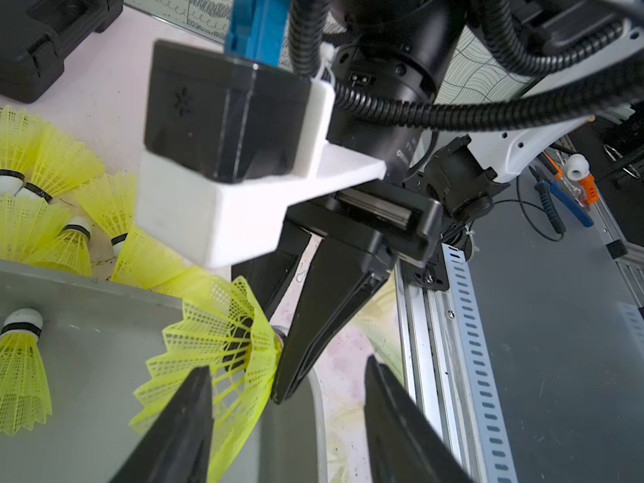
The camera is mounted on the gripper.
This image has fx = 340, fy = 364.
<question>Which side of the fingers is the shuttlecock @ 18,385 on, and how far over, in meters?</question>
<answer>Left by 0.18m.</answer>
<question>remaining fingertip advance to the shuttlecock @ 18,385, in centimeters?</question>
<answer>9cm.</answer>
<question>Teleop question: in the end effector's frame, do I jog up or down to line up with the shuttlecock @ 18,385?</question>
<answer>Down.</answer>
